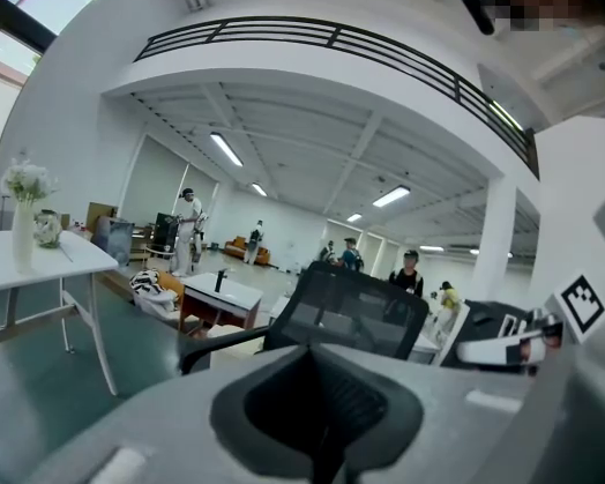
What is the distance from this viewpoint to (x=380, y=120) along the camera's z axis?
59.86 inches

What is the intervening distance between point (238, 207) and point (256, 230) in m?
0.94

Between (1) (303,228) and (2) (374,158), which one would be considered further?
(1) (303,228)

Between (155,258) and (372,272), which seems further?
(372,272)

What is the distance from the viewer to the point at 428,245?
15.003 feet

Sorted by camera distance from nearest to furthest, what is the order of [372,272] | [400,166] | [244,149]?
1. [400,166]
2. [244,149]
3. [372,272]

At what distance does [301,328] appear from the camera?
1.985ft

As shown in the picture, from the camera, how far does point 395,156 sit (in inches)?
88.71

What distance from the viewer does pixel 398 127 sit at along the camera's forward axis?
1.70 metres

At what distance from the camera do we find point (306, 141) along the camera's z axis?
8.738 ft

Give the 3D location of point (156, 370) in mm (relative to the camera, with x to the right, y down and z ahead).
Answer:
(-943, 791, 742)

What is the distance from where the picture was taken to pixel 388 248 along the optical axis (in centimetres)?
498.3

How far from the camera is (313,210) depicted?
501.4 cm

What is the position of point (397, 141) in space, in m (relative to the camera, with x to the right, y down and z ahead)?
(1.199, -1.307, 1.940)

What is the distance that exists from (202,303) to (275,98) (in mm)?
2434

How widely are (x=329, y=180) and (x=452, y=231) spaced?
348.9 centimetres

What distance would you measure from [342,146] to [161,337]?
3.18 m

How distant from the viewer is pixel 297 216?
16.547ft

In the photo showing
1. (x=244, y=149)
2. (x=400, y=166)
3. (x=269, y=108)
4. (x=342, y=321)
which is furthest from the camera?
(x=244, y=149)

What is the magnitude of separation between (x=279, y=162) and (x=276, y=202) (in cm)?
147.4

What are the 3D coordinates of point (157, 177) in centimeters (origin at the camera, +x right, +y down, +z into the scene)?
(-334.3, -158.3, 331.6)

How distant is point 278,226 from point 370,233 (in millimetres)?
2708

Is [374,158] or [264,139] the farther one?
[264,139]
